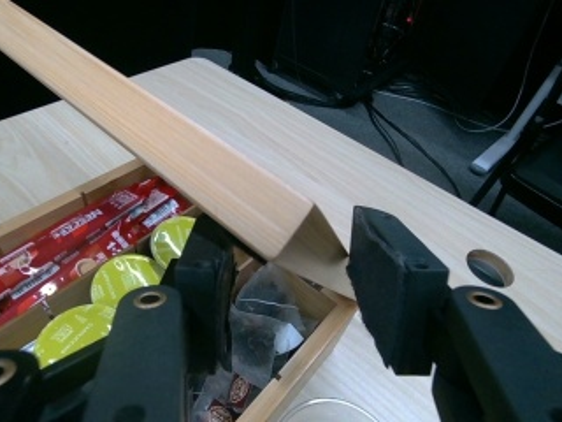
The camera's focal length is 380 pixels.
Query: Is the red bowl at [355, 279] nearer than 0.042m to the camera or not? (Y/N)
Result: I can't find the red bowl in this picture.
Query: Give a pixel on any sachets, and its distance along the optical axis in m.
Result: [53, 241], 0.257m
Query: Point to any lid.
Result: [151, 123]
